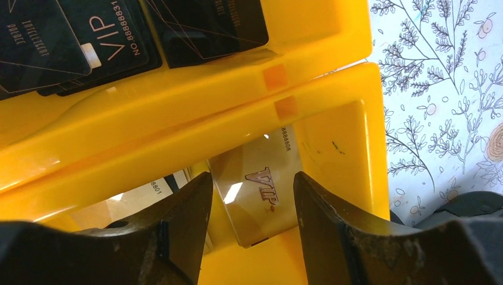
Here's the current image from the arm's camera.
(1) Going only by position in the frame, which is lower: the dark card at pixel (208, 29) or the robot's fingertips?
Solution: the robot's fingertips
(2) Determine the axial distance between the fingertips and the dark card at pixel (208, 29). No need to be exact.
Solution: 44 millimeters
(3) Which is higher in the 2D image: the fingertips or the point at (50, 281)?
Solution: the fingertips
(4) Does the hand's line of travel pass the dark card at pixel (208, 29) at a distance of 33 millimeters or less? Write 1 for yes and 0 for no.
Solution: 0
